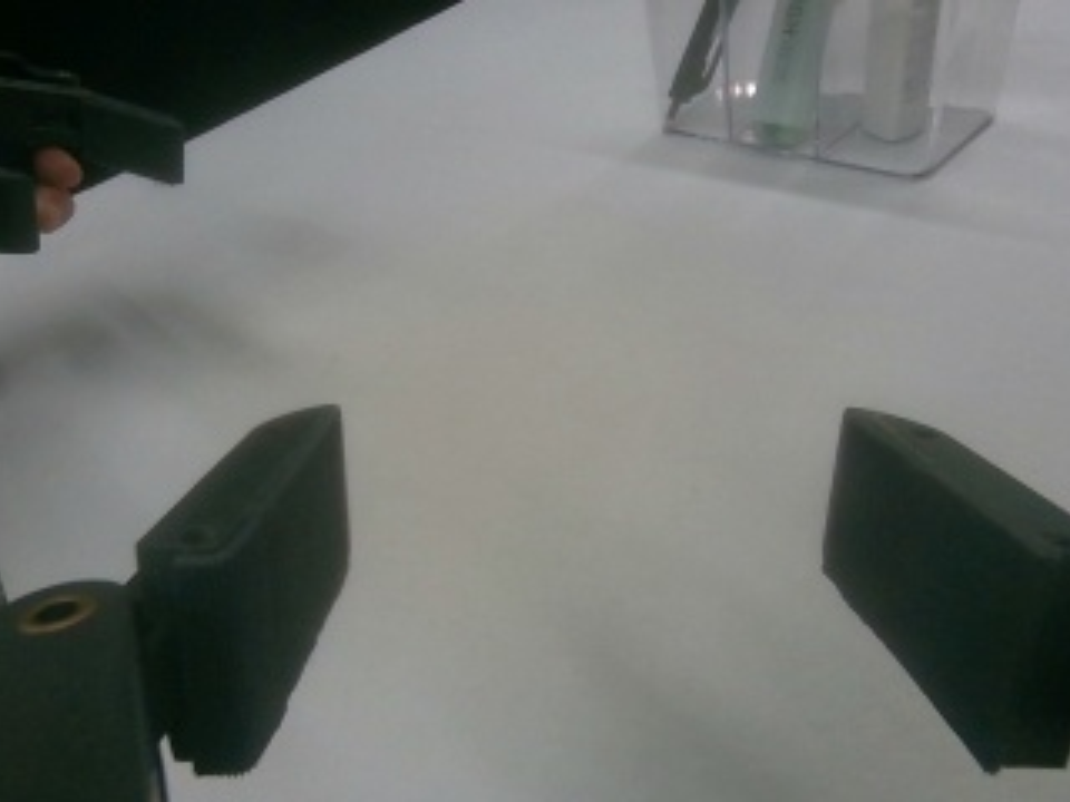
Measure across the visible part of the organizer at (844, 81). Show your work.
Real size ≈ 13.4 cm
Opposite edges: (660, 88), (1001, 88)
Apparent size = 1001 − 660 = 341 px
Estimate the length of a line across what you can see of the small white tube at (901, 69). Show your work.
Real size ≈ 2.0 cm
Opposite edges: (869, 67), (932, 71)
Apparent size = √((932 − 869)² + (71 − 67)²) = 63 px
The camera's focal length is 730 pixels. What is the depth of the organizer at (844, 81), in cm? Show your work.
Depth = focal length × real size ÷ apparent size = 730 × 13.4 ÷ 341 = 28.7 cm
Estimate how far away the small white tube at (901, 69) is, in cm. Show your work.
Depth = focal length × real size ÷ apparent size = 730 × 2.0 ÷ 63 = 23.2 cm
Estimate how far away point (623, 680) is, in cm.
15.6
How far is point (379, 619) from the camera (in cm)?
18.2
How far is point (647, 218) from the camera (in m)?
0.29
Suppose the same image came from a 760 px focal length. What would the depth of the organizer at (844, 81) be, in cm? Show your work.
Depth = focal length × real size ÷ apparent size = 760 × 13.4 ÷ 341 = 29.9 cm
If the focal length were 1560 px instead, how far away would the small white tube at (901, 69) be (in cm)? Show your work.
Depth = focal length × real size ÷ apparent size = 1560 × 2.0 ÷ 63 = 49.5 cm
